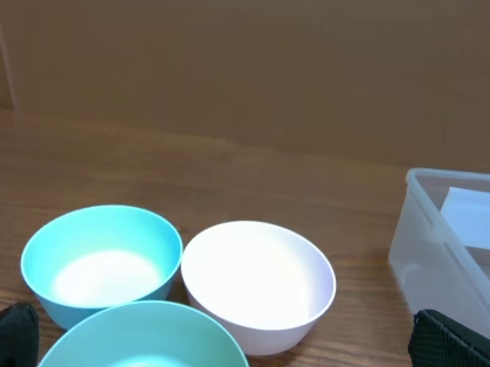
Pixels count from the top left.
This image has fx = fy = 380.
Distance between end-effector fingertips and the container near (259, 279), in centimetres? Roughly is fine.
It measures 25 cm.

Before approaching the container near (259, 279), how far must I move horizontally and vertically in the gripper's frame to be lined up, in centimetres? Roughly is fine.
Aligning the claw with the container near (259, 279) in gripper coordinates takes 3 cm to the right and 15 cm down.

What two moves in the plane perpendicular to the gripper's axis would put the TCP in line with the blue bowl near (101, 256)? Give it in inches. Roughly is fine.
It's 5 in to the left and 5 in down in the gripper's frame.

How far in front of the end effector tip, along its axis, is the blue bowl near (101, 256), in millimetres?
I'd say 214 mm.

